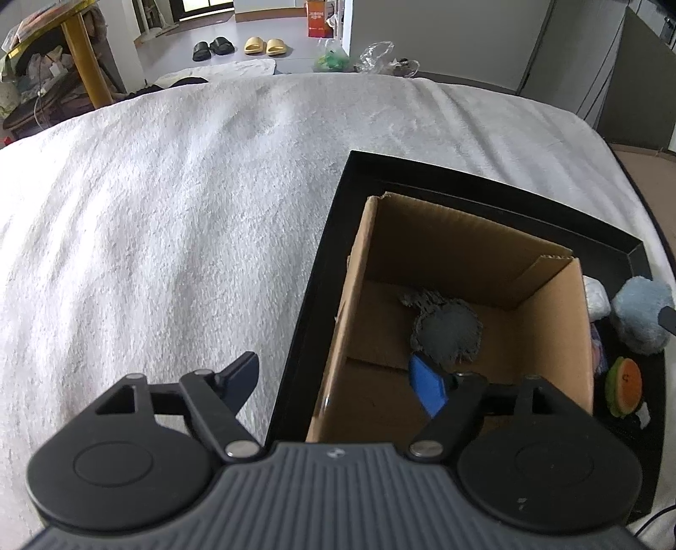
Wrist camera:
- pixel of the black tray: (317, 271)
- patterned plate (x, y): patterned plate not visible
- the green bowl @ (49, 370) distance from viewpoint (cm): not in this picture
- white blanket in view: yes
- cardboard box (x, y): (545, 321)
